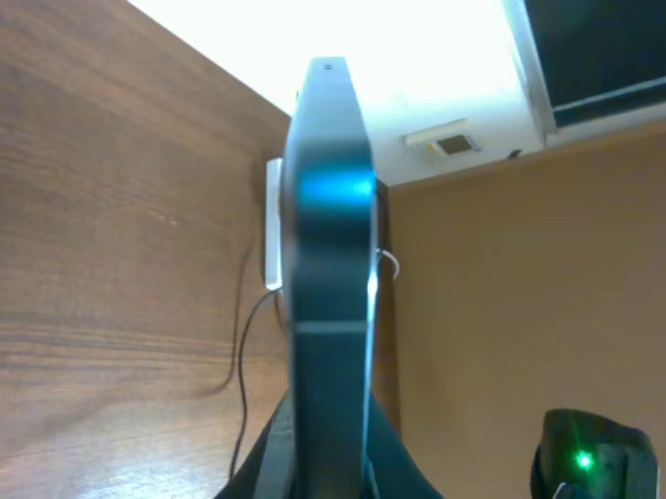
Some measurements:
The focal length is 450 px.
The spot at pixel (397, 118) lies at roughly 82 centimetres from the camera.
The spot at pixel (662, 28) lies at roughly 67 centimetres from the camera.
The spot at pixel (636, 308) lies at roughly 83 centimetres from the camera.
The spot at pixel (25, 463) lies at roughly 37 centimetres from the camera.
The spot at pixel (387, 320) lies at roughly 104 centimetres from the camera.
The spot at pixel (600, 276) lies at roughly 87 centimetres from the camera.
